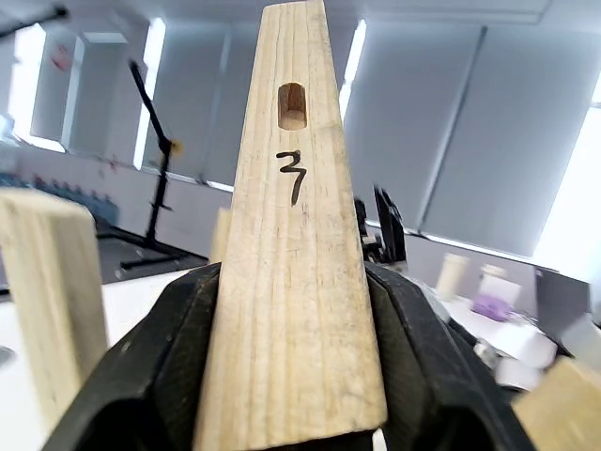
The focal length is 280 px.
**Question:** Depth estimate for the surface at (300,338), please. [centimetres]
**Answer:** It's about 7 centimetres away.

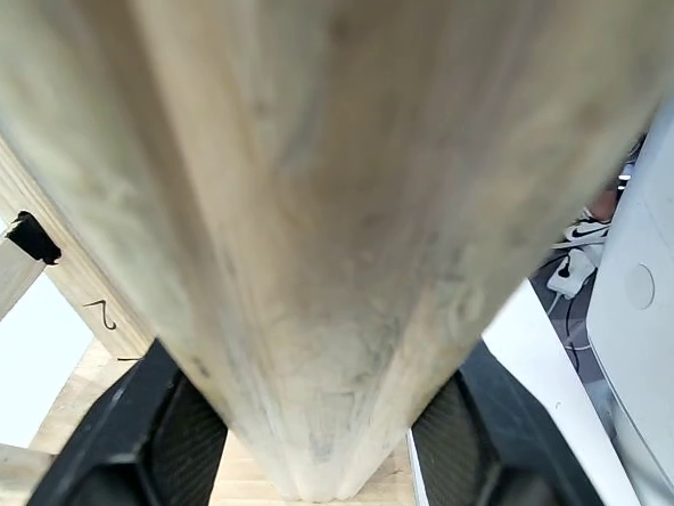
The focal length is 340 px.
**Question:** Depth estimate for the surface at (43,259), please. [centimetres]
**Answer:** It's about 19 centimetres away.

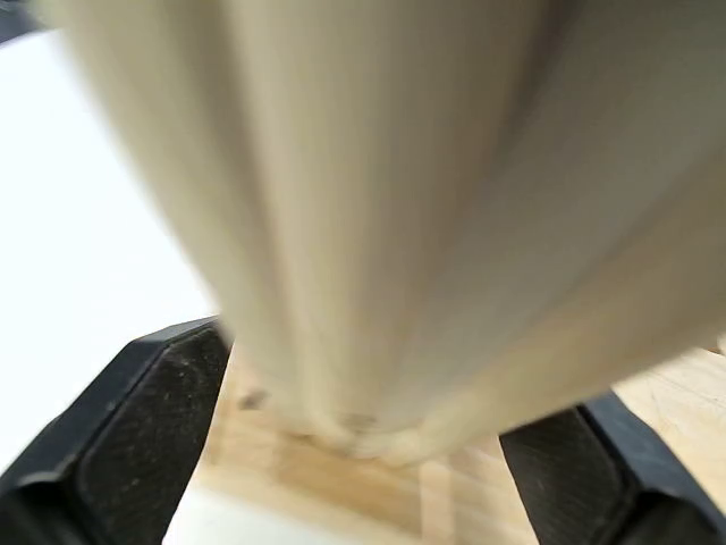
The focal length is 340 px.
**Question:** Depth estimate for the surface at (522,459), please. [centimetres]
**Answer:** It's about 7 centimetres away.

